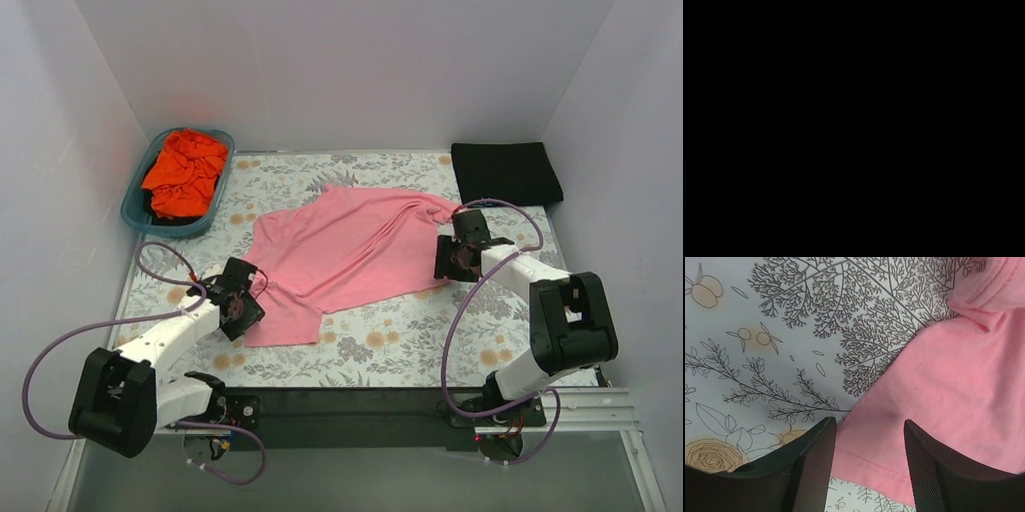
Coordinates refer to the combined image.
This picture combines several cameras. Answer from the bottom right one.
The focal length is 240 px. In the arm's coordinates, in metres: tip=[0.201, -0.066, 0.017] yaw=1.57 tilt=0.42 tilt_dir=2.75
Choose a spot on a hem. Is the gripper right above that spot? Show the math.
Hem: pixel (877, 476)
Where the gripper would land: (865, 417)
Offset right in the image ≈ 0.009 m
Offset up in the image ≈ -0.054 m
Image right, in the arm's axes = (cos(yaw), sin(yaw)) = (cos(1.57), sin(1.57)) = (0.001, 1.000)
Image up, in the arm's axes = (-sin(yaw), cos(yaw)) = (-1.000, 0.001)
Move = offset right * image right + offset up * image up = 0.009 * (0.001, 1.000) + (-0.054) * (-1.000, 0.001) = (0.054, 0.009) m
New position = tip + move = (0.201, -0.066) + (0.054, 0.009) = (0.255, -0.057) m
Distance to move = sqrt(0.054^2 + 0.009^2) = 0.055 m
Lined up (within 0.02 m)? 0.055 >= 0.02, so no
